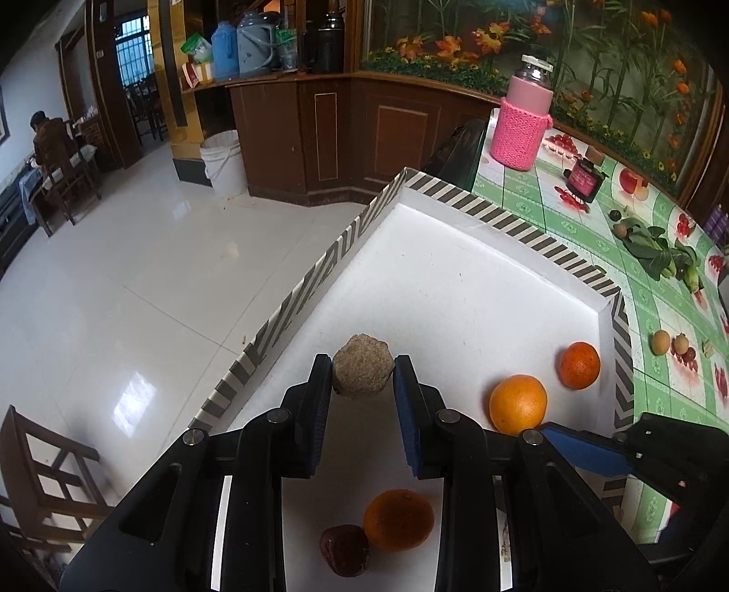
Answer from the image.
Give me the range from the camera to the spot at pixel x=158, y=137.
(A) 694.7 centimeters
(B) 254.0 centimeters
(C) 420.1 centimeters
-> (B)
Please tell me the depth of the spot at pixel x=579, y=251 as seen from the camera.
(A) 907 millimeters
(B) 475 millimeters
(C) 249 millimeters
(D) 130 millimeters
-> (C)
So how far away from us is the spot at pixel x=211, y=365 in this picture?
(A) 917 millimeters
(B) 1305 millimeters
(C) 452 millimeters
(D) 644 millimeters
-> (A)
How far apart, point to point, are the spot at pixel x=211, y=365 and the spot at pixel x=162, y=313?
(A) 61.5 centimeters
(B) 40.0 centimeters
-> (B)
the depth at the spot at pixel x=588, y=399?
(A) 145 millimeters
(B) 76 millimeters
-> (A)
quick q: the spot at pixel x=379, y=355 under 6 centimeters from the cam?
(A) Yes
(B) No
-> (B)
